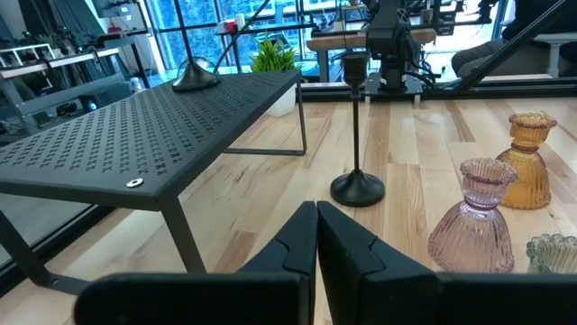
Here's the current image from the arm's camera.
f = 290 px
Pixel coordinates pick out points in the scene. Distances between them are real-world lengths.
What's the straight distance from the spot at x=320, y=129 over to the spot at x=329, y=55? Reply in plain English.
approx 1.899 m

What's the camera's distance to the spot at x=329, y=55? Reply in plain English.
I'd estimate 2.300 m.

Tell me: the spot at x=92, y=236 or the spot at x=320, y=129, which is nearer the camera? Reply in plain English.
The spot at x=92, y=236 is closest.

Compute the depth of the spot at x=494, y=55 in camera coordinates. Reply in plain English.
0.611 m.

The spot at x=99, y=114 and the spot at x=262, y=255: which is further from the camera? Reply in plain English.
It's the spot at x=99, y=114.

